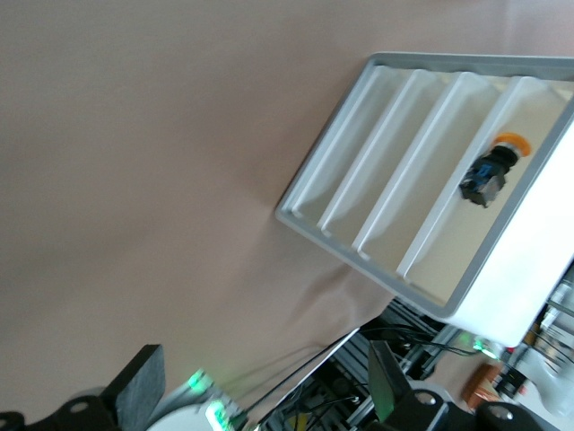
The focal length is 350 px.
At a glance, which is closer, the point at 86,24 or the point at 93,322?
the point at 86,24

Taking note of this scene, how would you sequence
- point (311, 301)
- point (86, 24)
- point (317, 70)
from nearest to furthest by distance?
point (86, 24) → point (317, 70) → point (311, 301)

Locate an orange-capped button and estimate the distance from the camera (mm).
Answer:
[495, 169], 361 mm

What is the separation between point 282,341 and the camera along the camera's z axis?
0.675 metres

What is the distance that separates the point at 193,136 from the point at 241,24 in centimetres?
13.7

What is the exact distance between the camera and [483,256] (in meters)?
0.335

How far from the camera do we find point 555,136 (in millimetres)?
316

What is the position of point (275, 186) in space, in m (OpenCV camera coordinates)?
(-0.021, -0.049, 0.512)

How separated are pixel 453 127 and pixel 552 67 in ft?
0.350

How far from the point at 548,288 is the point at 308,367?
19.36 inches

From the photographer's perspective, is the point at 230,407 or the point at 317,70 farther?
the point at 230,407

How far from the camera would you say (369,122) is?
0.517 meters

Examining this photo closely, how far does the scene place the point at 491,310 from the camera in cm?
37.6

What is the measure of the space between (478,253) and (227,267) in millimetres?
334

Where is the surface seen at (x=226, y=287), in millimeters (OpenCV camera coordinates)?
(-97, 105, 534)

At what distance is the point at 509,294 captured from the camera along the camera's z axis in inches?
15.33

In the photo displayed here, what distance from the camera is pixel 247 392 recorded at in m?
0.676

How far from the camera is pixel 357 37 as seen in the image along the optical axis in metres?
0.491
